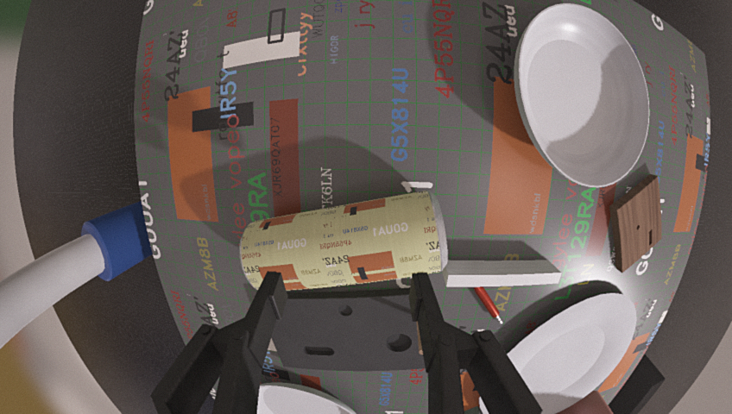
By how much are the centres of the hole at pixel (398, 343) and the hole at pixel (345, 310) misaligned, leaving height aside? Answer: 5.8 centimeters
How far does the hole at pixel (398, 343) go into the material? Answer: 0.7 centimeters
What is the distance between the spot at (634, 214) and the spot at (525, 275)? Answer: 13.8 centimeters
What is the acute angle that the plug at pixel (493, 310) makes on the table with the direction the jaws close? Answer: 52°
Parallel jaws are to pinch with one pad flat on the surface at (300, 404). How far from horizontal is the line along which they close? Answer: 90°
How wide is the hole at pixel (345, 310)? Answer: 1.2 centimeters
